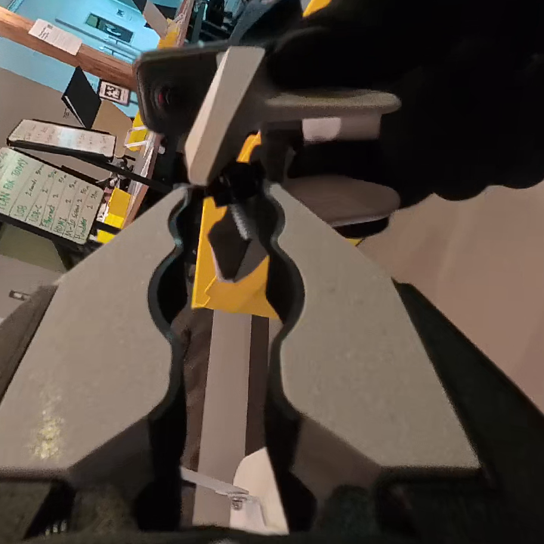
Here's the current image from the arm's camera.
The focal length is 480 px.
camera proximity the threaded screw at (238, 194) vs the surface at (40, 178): the threaded screw at (238, 194)
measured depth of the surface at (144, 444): 69 mm
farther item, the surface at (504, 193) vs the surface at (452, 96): the surface at (504, 193)
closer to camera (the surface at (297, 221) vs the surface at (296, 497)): the surface at (297, 221)
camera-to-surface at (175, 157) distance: 2571 mm
